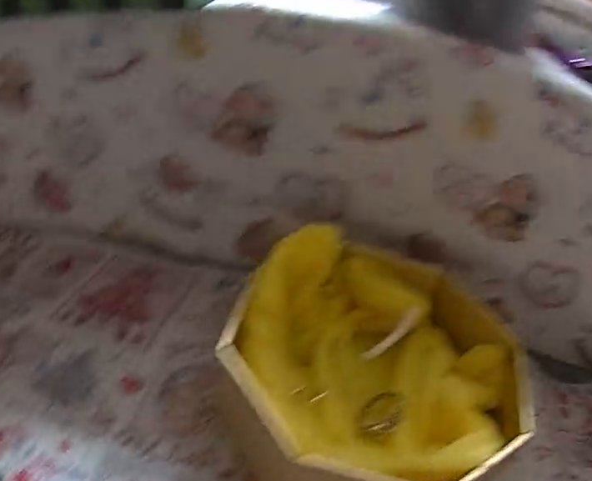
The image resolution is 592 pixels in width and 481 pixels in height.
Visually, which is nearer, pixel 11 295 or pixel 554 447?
pixel 554 447

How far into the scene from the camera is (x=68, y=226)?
290mm

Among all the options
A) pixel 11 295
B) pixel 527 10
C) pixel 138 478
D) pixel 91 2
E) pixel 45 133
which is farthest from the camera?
pixel 45 133

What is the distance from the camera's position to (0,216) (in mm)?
295

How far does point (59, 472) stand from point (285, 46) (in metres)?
0.197

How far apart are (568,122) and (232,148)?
6.27 inches

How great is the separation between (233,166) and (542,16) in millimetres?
222

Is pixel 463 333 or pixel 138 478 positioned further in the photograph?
pixel 463 333

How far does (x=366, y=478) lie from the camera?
139mm

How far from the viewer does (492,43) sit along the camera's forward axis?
0.216 m

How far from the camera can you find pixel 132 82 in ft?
0.766

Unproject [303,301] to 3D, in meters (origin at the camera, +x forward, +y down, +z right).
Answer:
(0.210, 0.025, 0.003)

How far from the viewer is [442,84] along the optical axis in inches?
8.28

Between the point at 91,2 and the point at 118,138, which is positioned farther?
the point at 118,138

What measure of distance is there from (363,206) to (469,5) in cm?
11.3

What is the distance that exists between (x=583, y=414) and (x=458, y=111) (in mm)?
163

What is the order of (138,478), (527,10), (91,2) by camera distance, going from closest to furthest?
1. (138,478)
2. (91,2)
3. (527,10)

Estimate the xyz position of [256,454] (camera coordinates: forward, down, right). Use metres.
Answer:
(0.165, 0.073, -0.012)

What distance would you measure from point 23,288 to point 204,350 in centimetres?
10.7

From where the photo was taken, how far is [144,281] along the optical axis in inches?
10.18

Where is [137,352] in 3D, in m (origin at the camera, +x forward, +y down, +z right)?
(0.215, 0.049, -0.070)

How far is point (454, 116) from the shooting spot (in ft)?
0.710

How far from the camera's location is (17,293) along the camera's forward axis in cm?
23.5
